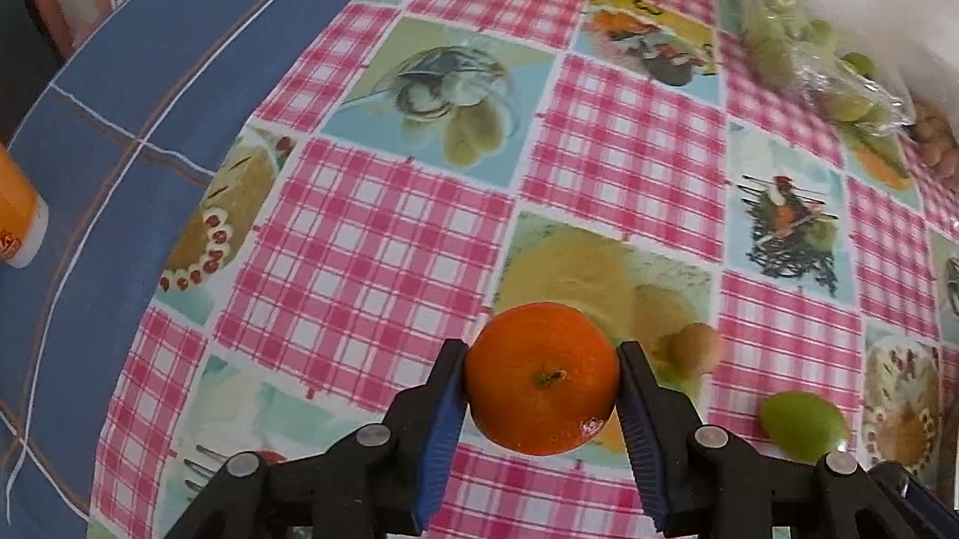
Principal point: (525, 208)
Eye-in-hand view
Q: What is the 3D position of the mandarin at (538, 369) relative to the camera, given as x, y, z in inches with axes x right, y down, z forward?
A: (0.0, 1.2, 3.8)
